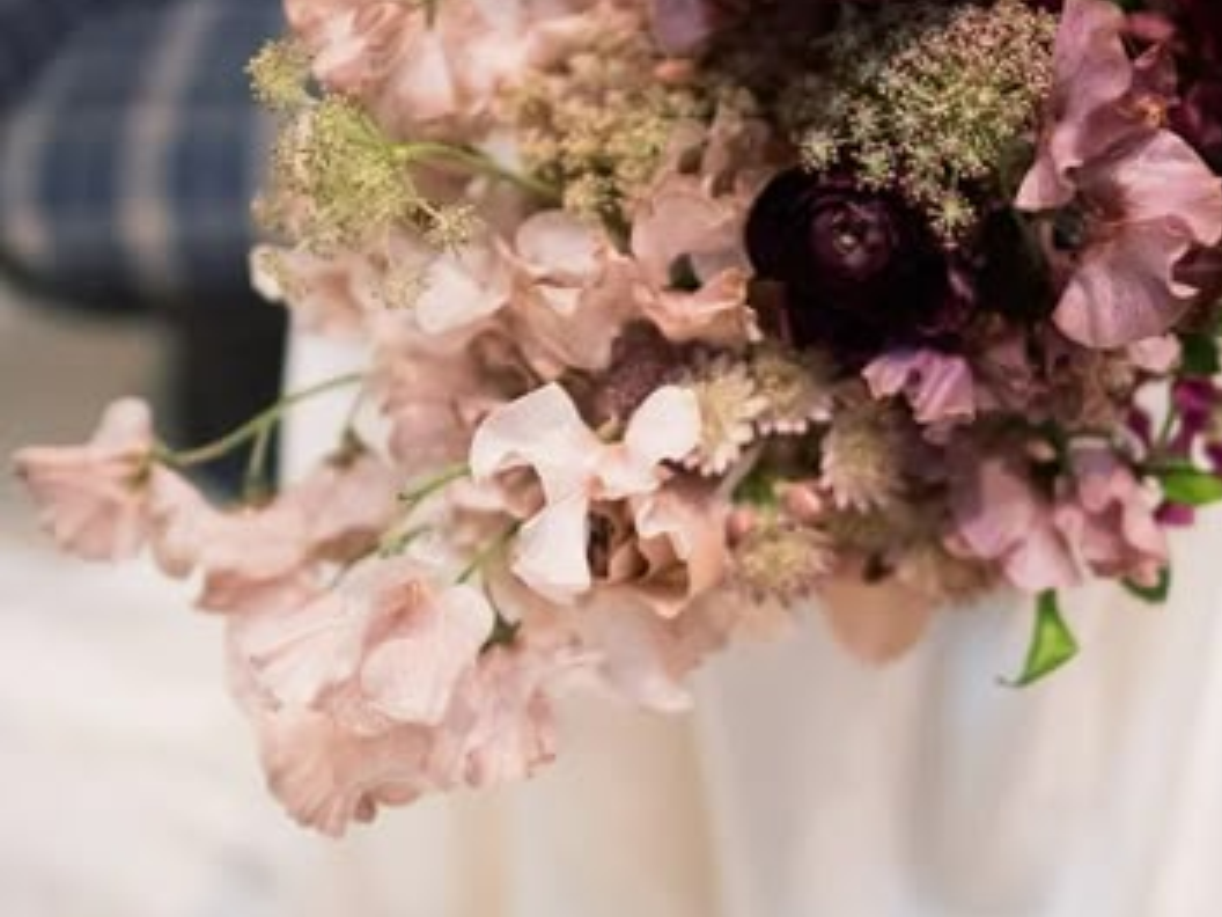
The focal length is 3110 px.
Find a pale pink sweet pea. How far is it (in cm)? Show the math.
Pixel: (578, 474)
Endpoints: (512, 554), (682, 387)
Size in the image = sqrt((682 - 512)^2 + (554 - 387)^2) = 238 px
Real size ≈ 5.8 cm
Distance = focal length * real size / size in the image = 3110 * 5.8 / 238 = 75.8 cm
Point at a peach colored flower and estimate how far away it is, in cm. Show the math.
Pixel: (98, 484)
Endpoints: (67, 550), (137, 397)
Size in the image = sqrt((137 - 67)^2 + (550 - 397)^2) = 168 px
Real size ≈ 4.6 cm
Distance = focal length * real size / size in the image = 3110 * 4.6 / 168 = 85.2 cm
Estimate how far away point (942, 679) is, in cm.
111.0
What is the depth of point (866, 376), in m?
0.797
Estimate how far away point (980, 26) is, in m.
0.772
